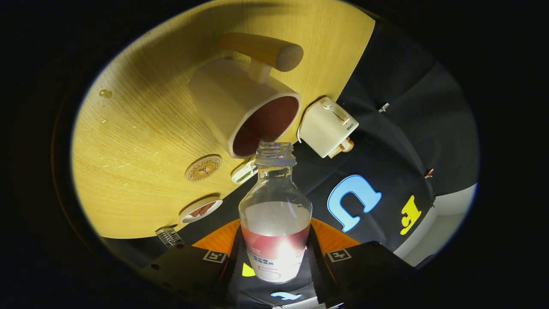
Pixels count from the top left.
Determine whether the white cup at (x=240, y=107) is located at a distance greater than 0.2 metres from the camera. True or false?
False
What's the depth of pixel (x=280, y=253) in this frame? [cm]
9.0 centimetres
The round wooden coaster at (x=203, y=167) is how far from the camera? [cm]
26.1 centimetres
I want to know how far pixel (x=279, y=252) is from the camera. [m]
0.090 metres
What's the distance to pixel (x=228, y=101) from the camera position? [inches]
3.2 inches
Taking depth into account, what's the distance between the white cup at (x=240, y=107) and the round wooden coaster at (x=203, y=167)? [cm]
23.2 centimetres
